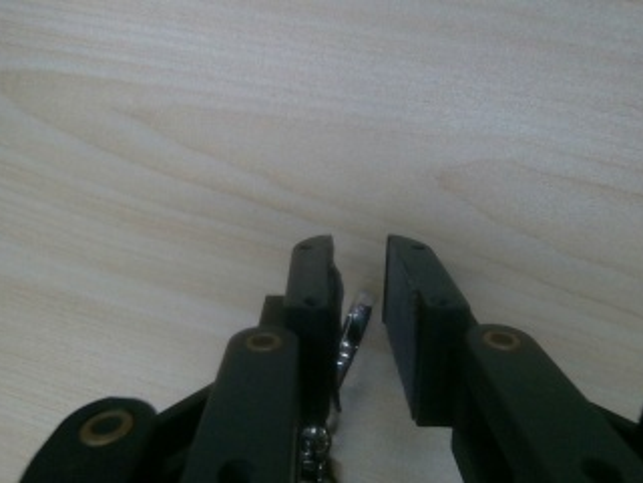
Input: How far is point x=611, y=254 from me, looking through this camera? (in cm)
Output: about 11.3 cm
Input: How far is point x=39, y=178 from me, looking through this camera? (in cm)
Output: about 14.1 cm
Input: How far is point x=298, y=190 from me, looking through this camera? (in cm)
Output: about 12.6 cm
Input: How far is point x=509, y=33 from me, looking through this camera? (in cm)
Output: about 11.3 cm
Input: How far is point x=579, y=25 from me, looking through this camera? (in cm)
Output: about 11.0 cm
Input: How far is point x=51, y=83 from me, looking through this camera? (in cm)
Output: about 13.7 cm
Input: Depth of point x=633, y=280 from the viewer? (in cm)
Output: about 11.3 cm
Input: Between point x=39, y=178 and point x=51, y=83, how far is it? (in cm)
Output: about 3.0 cm
